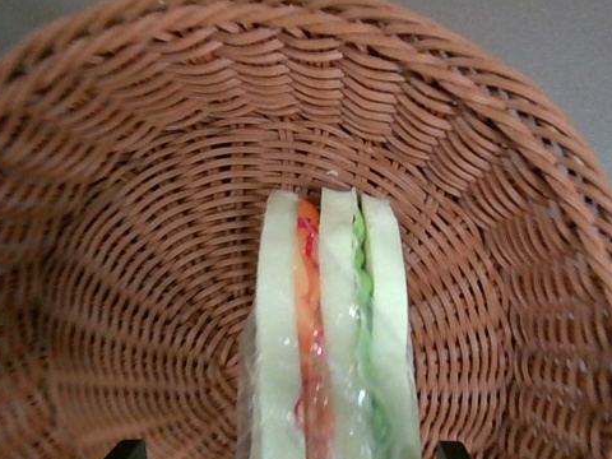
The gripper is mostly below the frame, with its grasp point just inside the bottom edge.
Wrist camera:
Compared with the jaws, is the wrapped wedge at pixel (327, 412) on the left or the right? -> Right
